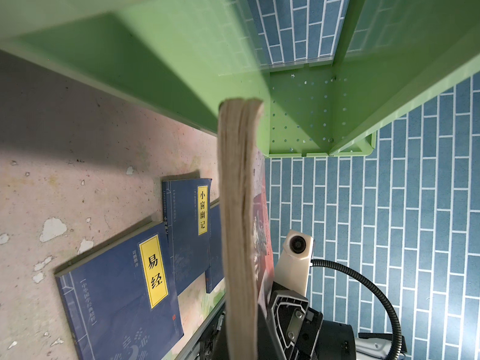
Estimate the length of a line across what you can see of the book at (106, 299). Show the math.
Real size: about 14.5 cm
Endpoints: (64, 308), (175, 287)
Size in pixels = sqrt((175 - 64)^2 + (308 - 287)^2) = 113 px
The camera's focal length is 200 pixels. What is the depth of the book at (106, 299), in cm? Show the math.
Depth = focal length * real size / size in pixels = 200 * 14.5 / 113 = 25.7 cm
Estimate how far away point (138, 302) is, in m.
0.261
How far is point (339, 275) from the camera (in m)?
0.745
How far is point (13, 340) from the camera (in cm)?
15.7
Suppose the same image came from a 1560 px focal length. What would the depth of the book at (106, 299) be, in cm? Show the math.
Depth = focal length * real size / size in pixels = 1560 * 14.5 / 113 = 200.2 cm
